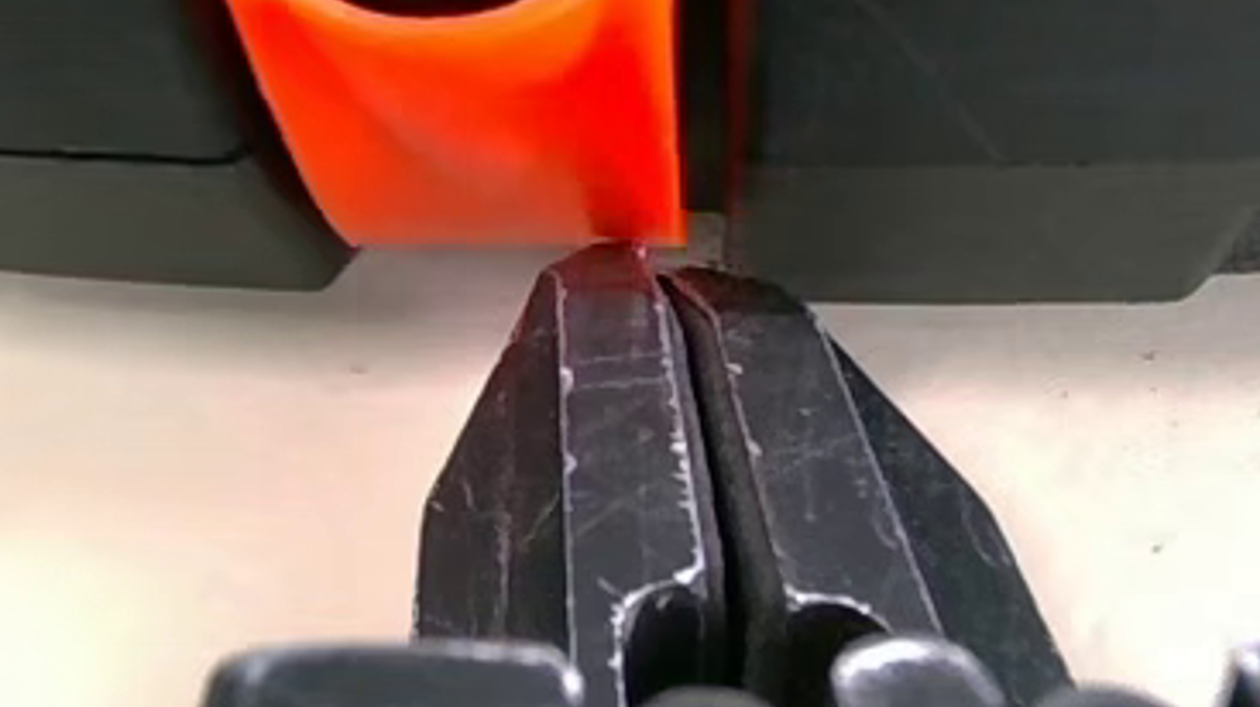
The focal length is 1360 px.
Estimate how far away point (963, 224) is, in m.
0.094
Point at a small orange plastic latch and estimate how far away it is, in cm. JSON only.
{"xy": [472, 77], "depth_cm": 7.3}
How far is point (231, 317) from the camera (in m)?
0.127
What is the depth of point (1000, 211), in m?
0.092
